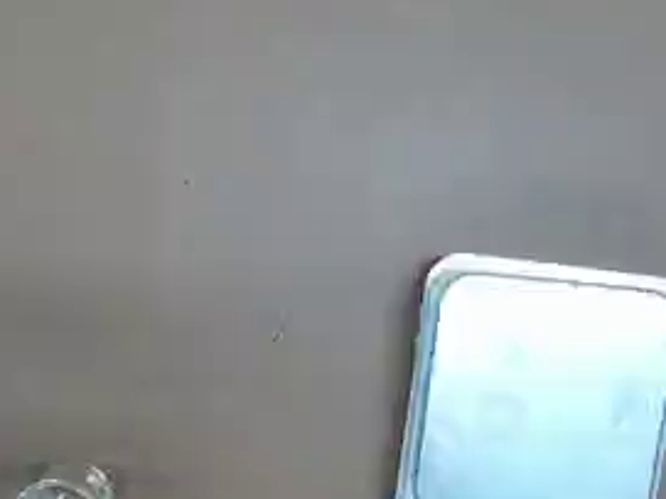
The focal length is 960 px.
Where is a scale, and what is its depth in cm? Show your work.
Location: (544, 377)
Edges: (405, 421), (661, 457)
Span in pixels = sqrt((661 - 405)**2 + (457 - 421)**2) = 259 px
Real span ~ 14.6 cm
Distance from the camera = focal length * real span / span in pixels = 960 * 14.6 / 259 = 54.1 cm
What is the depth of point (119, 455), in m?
0.558
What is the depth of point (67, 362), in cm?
54.9
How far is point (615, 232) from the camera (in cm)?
54.3
